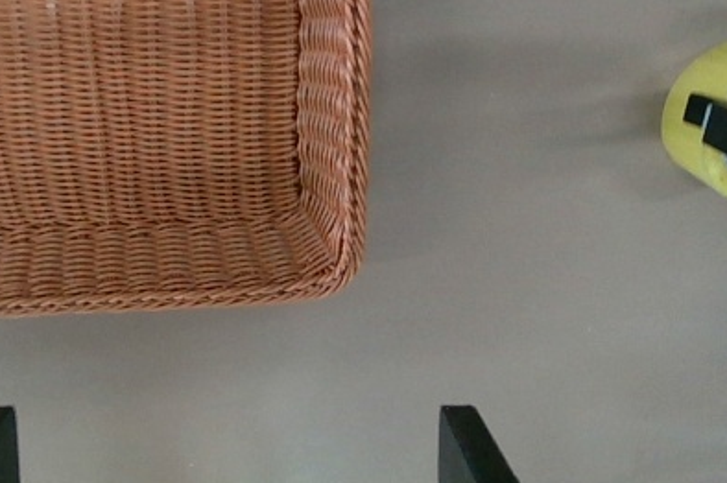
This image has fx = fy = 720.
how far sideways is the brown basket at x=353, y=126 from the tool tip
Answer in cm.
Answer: Right by 5.7 cm
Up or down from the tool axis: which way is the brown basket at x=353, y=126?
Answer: Up
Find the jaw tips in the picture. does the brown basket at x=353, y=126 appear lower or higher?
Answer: Higher
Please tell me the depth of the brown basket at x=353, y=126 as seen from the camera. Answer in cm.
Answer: 43.3 cm
